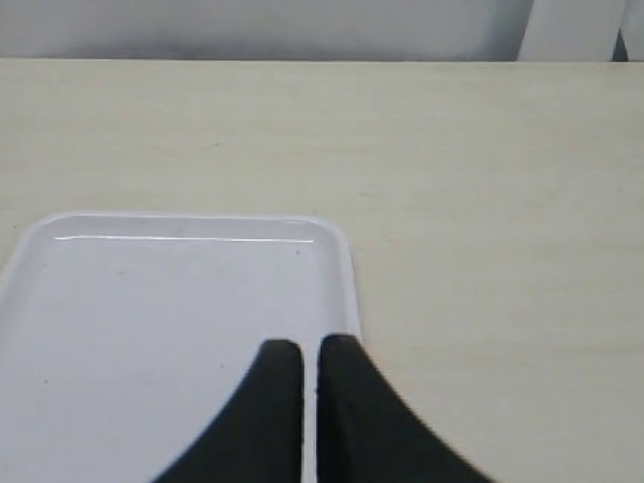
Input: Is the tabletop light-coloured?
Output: Yes, the tabletop is a pale wood colour.
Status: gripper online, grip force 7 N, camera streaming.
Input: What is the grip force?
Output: The grip force is 7 N.
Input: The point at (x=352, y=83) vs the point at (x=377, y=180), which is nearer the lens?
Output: The point at (x=377, y=180).
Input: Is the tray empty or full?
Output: Empty
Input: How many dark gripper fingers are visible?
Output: Two fingers
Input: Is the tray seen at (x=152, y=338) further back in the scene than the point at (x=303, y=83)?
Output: Nope.
